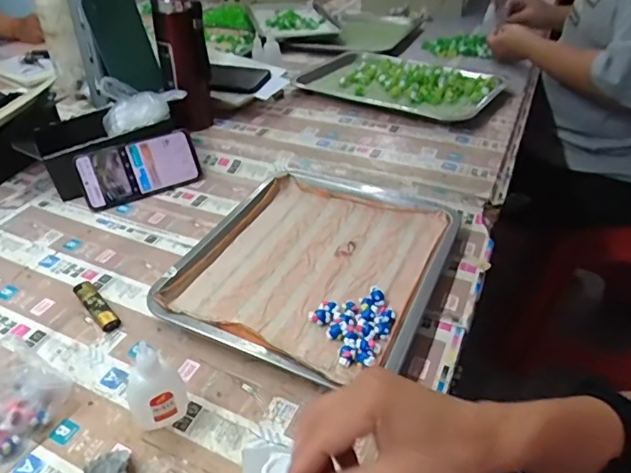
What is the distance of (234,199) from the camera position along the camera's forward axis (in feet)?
2.220

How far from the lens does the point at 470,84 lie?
82.1 centimetres

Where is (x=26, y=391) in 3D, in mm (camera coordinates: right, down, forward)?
(-239, 129, 398)

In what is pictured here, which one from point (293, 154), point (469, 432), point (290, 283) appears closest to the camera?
point (469, 432)

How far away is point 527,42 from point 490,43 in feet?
0.274

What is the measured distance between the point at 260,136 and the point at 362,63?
287mm

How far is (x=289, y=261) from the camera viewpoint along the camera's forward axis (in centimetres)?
57.7

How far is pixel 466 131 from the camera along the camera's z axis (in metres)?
0.743

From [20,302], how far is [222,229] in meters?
0.240

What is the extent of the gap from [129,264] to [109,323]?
10.0 cm

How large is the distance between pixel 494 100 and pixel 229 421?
2.146 ft

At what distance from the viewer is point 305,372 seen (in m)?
0.431

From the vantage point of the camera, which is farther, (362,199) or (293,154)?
(293,154)

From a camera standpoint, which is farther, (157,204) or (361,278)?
(157,204)

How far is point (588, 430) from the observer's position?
1.050 ft

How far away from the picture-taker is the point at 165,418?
1.315 ft

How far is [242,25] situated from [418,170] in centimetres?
69.1

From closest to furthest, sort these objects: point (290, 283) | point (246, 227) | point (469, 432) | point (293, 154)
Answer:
1. point (469, 432)
2. point (290, 283)
3. point (246, 227)
4. point (293, 154)

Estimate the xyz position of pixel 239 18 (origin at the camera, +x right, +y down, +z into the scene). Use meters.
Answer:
(-0.178, -0.511, 1.157)

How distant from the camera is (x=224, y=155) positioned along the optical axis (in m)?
0.737

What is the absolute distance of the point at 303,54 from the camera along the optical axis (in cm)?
101.3

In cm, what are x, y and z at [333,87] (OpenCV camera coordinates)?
(3.1, -26.5, 89.1)

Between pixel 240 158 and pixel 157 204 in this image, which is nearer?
pixel 157 204
